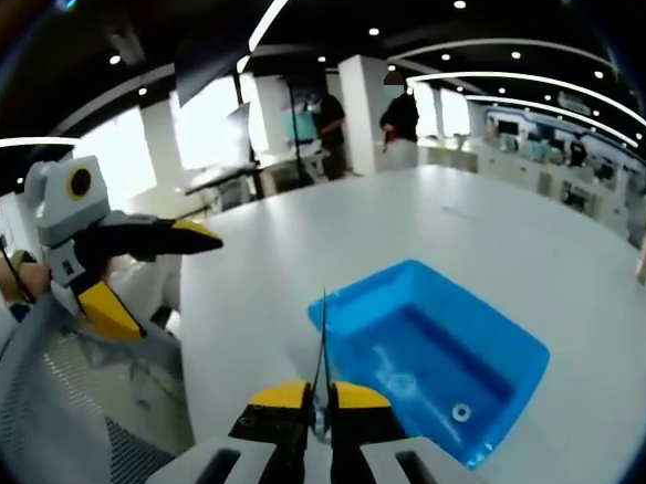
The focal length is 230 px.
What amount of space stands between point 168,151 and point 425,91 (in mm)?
5345

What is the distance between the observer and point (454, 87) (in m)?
4.22

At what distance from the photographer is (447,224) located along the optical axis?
16.62 inches

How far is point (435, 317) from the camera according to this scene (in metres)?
0.20

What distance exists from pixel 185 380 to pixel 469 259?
1.324ft

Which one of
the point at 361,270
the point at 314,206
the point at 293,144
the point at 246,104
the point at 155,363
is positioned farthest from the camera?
the point at 293,144

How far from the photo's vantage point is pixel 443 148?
2.49 m

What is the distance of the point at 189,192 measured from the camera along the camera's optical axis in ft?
2.18

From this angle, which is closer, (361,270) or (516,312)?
(516,312)

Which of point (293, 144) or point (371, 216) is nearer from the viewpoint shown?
point (371, 216)

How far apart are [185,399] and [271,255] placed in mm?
267

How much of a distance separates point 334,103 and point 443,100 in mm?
4019

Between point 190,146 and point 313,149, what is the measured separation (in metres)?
2.49

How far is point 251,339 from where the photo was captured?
0.739 ft

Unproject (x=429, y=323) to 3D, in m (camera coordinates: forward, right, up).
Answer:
(0.206, 0.107, -0.078)

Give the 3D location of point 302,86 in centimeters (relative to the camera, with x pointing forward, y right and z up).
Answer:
(161.9, -15.9, 128.6)

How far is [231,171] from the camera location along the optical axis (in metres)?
0.80

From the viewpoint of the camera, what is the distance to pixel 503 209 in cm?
48.7

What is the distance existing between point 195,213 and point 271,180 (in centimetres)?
190.7

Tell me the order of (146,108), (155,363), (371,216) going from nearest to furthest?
(155,363)
(371,216)
(146,108)

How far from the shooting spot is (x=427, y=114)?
14.398 feet

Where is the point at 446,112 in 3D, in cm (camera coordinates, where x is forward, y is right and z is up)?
(445.6, 293.2, 320.9)

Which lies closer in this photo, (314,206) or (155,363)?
(155,363)
